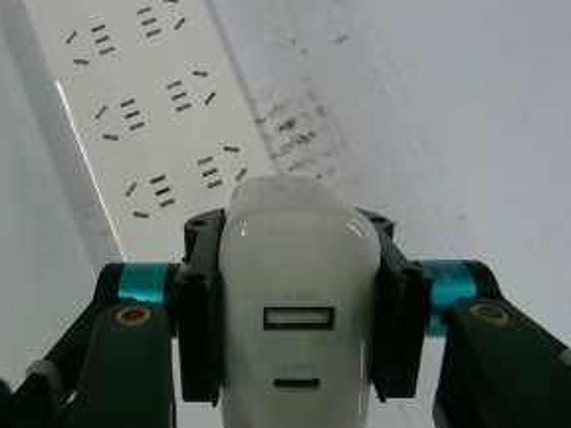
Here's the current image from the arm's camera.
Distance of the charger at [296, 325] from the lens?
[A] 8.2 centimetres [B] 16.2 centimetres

[A] 8.2 centimetres

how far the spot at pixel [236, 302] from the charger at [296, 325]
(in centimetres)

1.2 centimetres.

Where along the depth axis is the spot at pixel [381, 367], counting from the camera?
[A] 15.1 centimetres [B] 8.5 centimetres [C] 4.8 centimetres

[B] 8.5 centimetres

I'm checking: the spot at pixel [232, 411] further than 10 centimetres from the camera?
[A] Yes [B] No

[B] No

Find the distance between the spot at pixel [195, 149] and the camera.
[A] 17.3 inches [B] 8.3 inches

[B] 8.3 inches

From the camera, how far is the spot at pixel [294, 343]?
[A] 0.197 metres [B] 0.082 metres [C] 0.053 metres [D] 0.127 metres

[B] 0.082 metres

